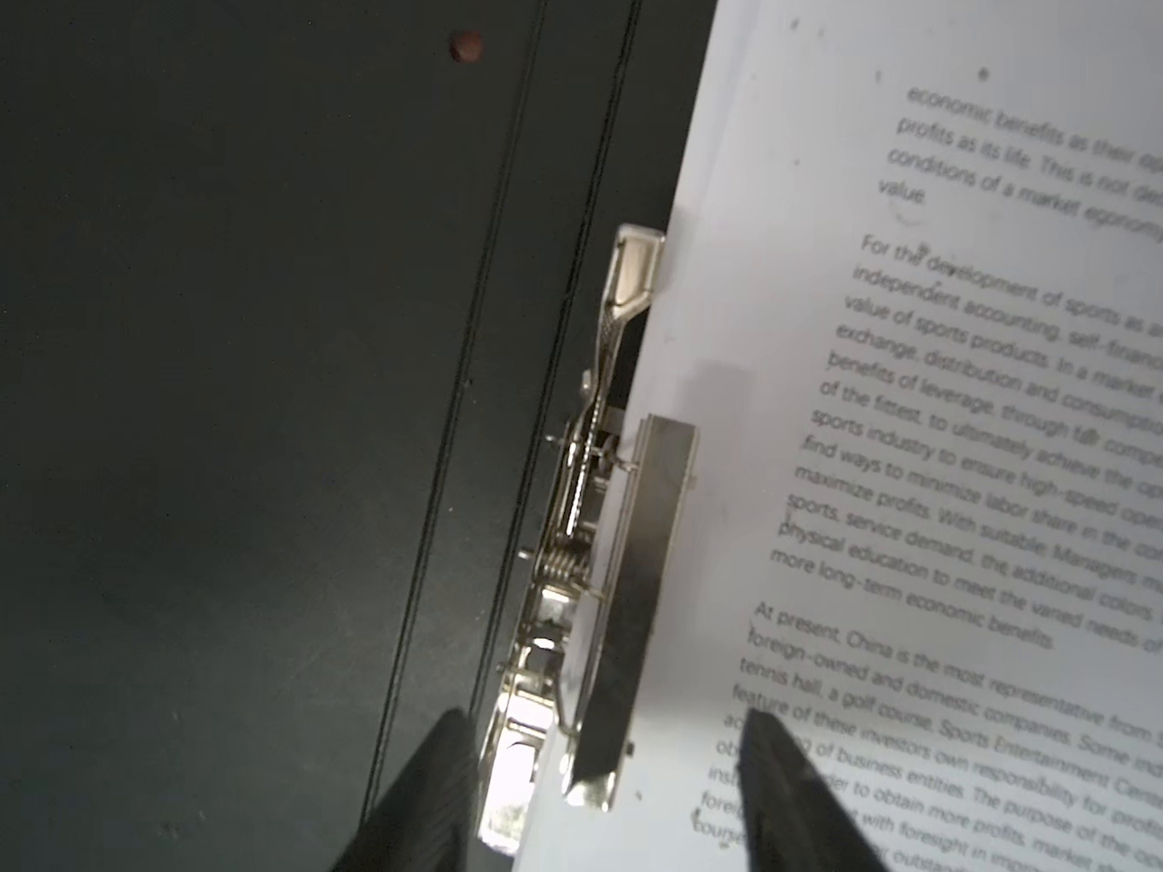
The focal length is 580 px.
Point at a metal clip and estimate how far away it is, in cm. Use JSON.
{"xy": [528, 715], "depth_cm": 13.0}
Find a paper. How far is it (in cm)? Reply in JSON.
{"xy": [1040, 342], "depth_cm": 11.4}
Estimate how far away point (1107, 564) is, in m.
0.115
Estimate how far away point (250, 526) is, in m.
0.138
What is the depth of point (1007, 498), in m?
0.116
